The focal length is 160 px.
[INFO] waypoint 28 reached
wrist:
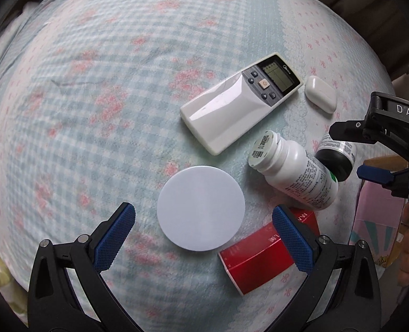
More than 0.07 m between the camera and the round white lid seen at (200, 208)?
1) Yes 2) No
1) Yes
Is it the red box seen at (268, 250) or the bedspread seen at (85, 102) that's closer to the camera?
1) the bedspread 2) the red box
2) the red box
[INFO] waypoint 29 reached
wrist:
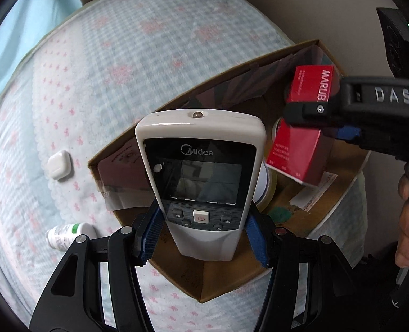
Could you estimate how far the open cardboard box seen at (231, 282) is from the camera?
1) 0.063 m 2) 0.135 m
2) 0.135 m
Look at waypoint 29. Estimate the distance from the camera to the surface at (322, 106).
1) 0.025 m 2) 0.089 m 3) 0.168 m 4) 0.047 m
2) 0.089 m
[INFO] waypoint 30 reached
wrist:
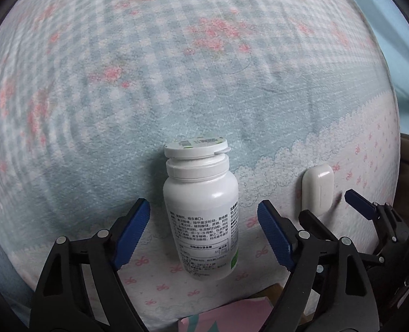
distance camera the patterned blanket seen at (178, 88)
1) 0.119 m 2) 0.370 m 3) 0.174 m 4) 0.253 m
1) 0.119 m
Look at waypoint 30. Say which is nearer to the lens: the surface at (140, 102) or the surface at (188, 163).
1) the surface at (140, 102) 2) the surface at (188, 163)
2) the surface at (188, 163)
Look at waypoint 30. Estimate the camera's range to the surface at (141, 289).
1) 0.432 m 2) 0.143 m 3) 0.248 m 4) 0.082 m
2) 0.143 m
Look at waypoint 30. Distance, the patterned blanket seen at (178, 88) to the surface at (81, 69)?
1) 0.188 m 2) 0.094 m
2) 0.094 m
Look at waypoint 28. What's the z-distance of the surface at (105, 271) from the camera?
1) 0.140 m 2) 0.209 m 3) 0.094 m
1) 0.140 m
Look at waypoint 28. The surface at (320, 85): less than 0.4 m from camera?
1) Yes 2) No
1) Yes
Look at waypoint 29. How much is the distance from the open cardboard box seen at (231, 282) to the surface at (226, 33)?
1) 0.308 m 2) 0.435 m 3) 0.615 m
2) 0.435 m
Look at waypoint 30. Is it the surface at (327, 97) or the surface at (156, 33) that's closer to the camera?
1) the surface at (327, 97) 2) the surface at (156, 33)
2) the surface at (156, 33)
